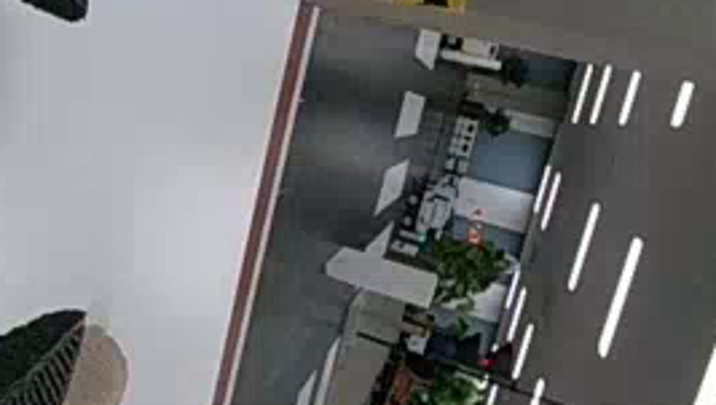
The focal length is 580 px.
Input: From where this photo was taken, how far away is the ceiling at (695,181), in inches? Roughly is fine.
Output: 196
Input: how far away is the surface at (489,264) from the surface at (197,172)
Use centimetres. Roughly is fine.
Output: 929
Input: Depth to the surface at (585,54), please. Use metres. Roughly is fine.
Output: 2.31
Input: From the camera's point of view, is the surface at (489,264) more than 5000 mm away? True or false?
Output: True.
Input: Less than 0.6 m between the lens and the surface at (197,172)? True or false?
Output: True.
